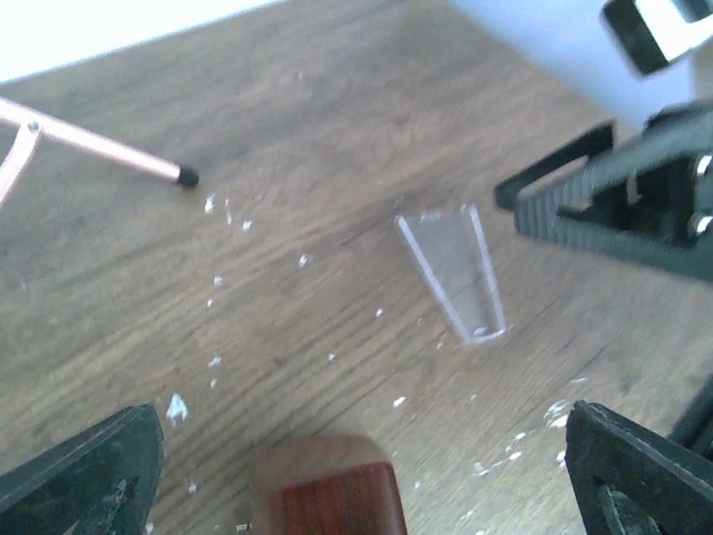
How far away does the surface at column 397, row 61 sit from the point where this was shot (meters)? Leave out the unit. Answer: 0.580
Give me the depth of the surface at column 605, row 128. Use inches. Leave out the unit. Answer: 9.9
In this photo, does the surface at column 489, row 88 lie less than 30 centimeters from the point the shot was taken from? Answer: no
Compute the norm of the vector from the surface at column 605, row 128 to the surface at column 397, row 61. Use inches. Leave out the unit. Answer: 15.5
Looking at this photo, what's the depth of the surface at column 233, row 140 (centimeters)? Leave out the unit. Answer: 47.4
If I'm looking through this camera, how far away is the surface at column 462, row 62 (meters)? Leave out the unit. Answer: 0.593
